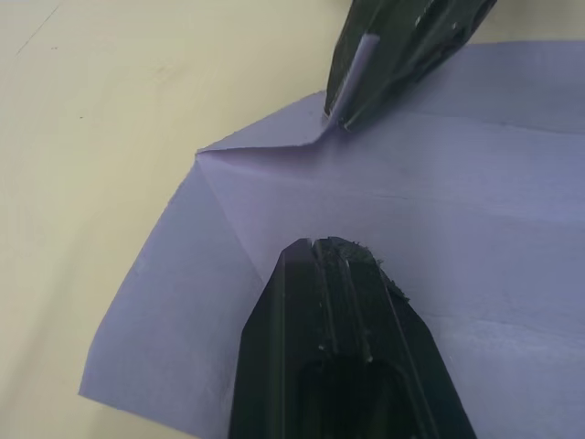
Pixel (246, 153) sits 0.109 metres from the camera.
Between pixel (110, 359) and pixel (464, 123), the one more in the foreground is pixel (110, 359).
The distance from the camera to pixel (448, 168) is 0.103 metres.
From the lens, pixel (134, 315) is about 0.084 metres away.
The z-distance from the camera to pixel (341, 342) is 0.058 metres.
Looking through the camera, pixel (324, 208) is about 0.104 metres away.
